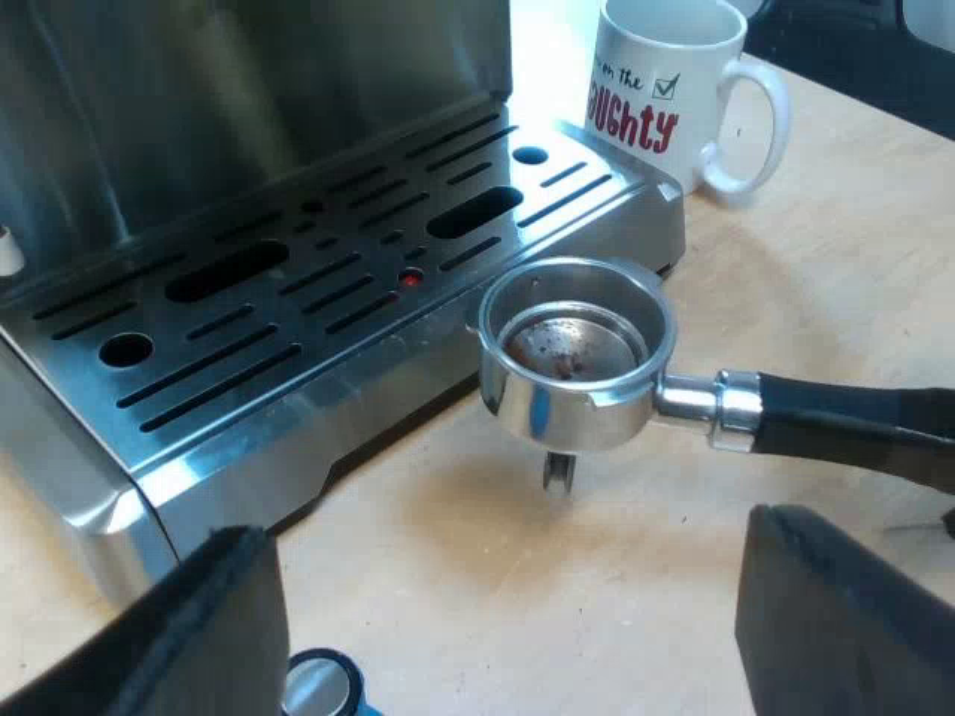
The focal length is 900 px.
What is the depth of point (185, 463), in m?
0.306
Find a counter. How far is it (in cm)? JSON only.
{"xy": [493, 567], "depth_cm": 35.0}
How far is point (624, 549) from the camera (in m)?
0.360
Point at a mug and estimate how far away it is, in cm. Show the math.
Position in the image: (672, 90)
Edges: (589, 84), (789, 111)
Size in pixels = √((789 - 589)² + (111 - 84)²) = 202 px
True size ≈ 11.2 cm
Depth = focal length × true size / size in pixels = 900 × 11.2 / 202 = 49.9 cm
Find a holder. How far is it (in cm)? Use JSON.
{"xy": [575, 358], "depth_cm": 30.5}
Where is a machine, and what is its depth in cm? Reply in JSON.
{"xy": [299, 269], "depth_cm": 38.4}
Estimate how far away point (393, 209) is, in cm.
42.1
